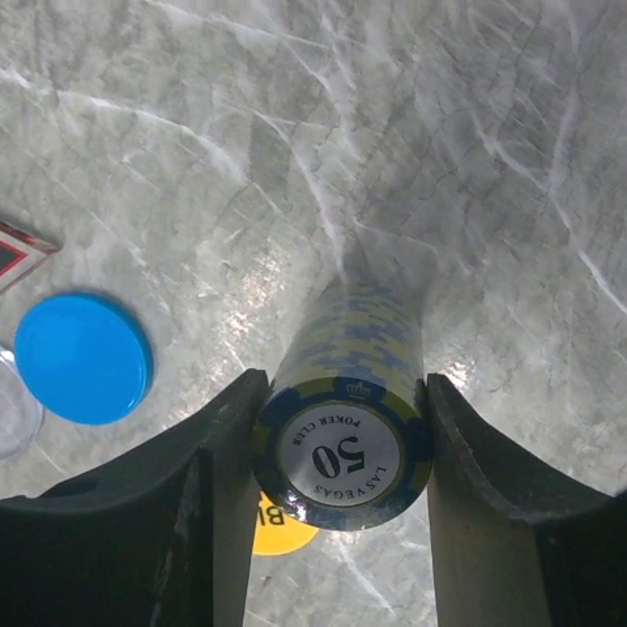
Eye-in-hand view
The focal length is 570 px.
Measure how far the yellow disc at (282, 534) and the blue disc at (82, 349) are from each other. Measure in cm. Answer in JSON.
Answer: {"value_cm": 10.1}
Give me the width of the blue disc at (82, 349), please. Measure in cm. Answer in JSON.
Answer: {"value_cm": 5.0}
